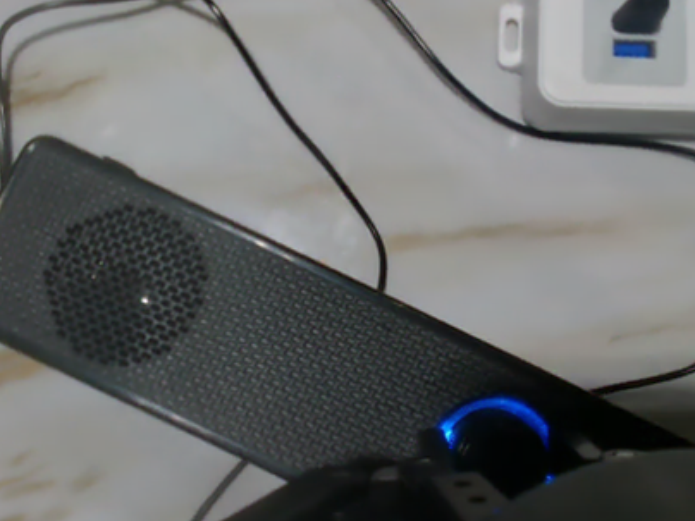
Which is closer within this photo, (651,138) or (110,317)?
(110,317)

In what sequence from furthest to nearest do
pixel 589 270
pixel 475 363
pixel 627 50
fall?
pixel 589 270, pixel 627 50, pixel 475 363

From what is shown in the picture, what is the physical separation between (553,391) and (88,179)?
15.0 centimetres

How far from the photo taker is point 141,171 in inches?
11.11

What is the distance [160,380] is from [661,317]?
0.563 feet

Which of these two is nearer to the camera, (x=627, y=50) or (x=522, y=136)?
(x=627, y=50)

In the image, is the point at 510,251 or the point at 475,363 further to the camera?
the point at 510,251

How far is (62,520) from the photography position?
0.267m

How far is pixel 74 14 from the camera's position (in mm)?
290

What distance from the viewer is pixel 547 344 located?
0.890ft

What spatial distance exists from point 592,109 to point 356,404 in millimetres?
123

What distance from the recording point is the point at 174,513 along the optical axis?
0.876ft

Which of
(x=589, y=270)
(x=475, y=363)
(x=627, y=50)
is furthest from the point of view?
(x=589, y=270)

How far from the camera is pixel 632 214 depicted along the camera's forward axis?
0.277 meters

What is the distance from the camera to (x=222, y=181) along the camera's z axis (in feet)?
0.922

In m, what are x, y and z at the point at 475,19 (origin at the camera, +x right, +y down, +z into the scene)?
(0.047, -0.088, 0.287)

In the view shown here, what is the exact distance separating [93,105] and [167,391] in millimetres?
116

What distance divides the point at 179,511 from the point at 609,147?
199mm

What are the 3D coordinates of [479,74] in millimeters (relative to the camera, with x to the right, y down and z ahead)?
(48, -68, 284)

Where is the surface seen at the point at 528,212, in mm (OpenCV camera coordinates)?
(65, -17, 278)

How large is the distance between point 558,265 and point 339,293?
0.089 meters

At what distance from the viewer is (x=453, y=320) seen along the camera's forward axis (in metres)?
0.274

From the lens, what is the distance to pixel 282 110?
0.925 ft
